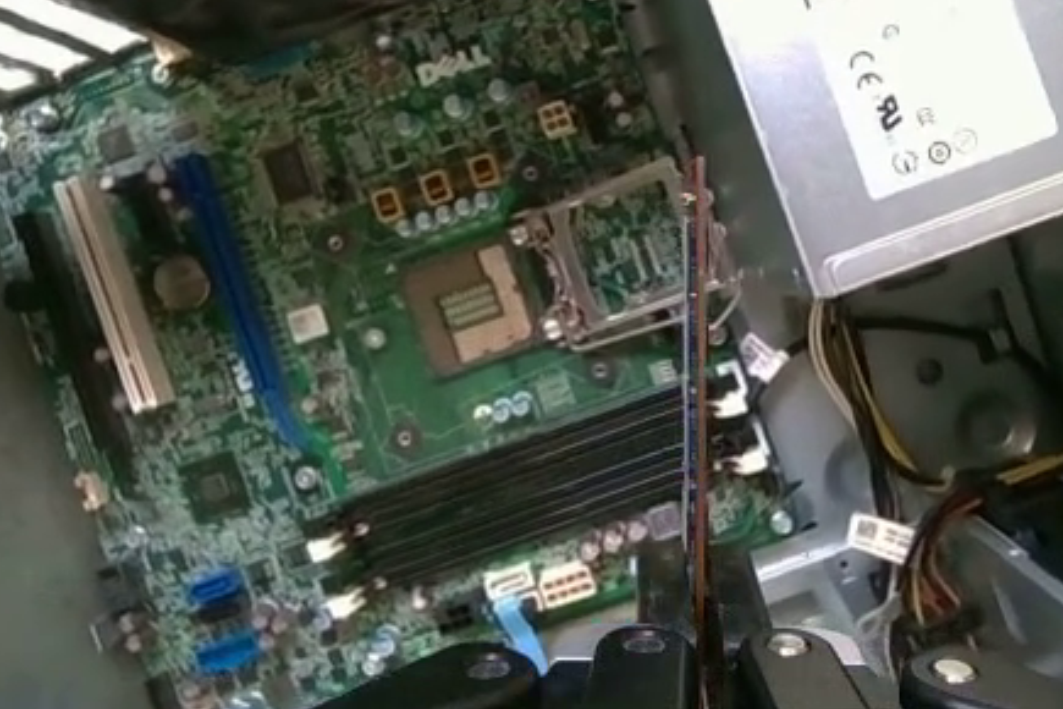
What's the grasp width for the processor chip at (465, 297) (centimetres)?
4.0 centimetres.

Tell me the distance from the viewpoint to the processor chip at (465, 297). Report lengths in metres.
0.348 metres.

